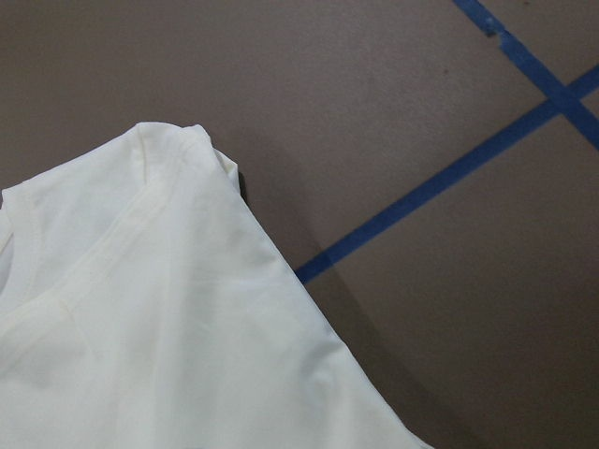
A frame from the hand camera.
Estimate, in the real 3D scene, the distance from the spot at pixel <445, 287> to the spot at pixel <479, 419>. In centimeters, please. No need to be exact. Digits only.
6

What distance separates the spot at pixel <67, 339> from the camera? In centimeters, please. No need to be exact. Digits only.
29

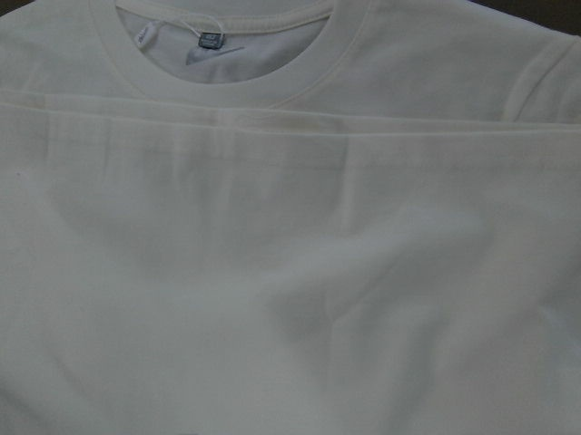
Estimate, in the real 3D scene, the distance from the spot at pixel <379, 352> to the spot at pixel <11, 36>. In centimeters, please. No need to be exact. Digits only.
34

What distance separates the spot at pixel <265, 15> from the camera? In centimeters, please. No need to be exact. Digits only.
27

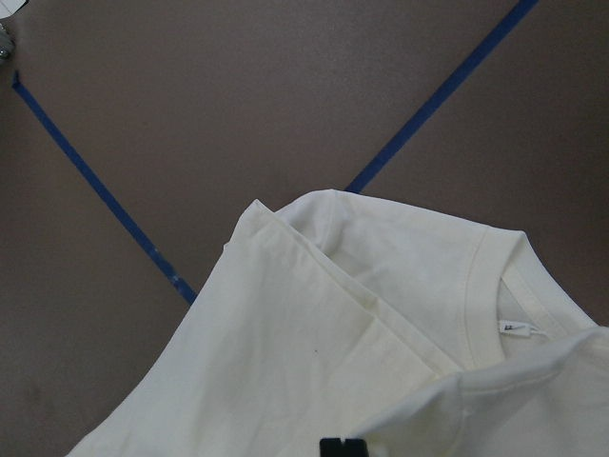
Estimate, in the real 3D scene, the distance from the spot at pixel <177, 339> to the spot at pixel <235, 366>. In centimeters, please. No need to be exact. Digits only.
6

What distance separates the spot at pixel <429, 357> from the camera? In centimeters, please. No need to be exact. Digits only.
30

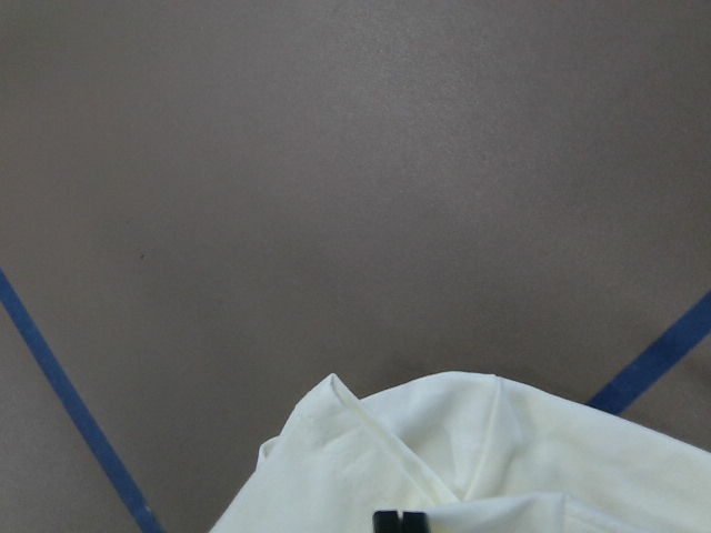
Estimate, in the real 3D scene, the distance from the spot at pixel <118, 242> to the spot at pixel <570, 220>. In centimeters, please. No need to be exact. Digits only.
21

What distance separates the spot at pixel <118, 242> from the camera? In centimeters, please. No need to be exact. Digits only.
26

